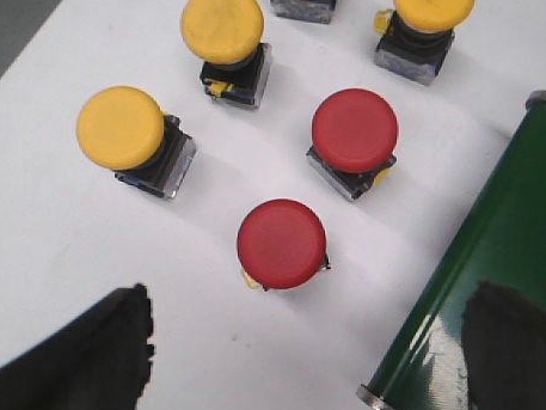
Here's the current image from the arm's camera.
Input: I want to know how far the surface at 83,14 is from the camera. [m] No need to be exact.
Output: Estimated at 0.36 m.
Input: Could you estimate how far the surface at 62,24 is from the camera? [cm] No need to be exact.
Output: Estimated at 36 cm.
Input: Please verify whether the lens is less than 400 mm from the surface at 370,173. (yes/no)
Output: yes
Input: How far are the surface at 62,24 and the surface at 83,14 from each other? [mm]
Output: Somewhere around 13 mm.
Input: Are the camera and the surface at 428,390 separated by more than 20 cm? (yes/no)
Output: yes
